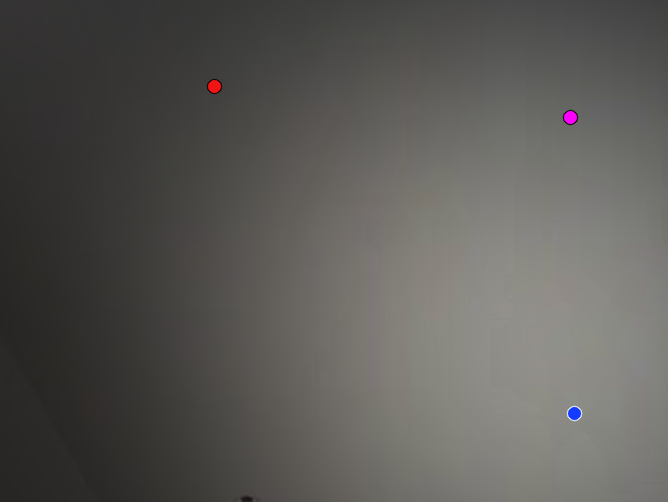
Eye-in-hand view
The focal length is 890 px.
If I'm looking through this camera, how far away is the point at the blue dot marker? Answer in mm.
524 mm
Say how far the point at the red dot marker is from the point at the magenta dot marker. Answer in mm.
252 mm
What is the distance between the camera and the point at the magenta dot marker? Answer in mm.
475 mm
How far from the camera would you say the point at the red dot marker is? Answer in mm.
620 mm
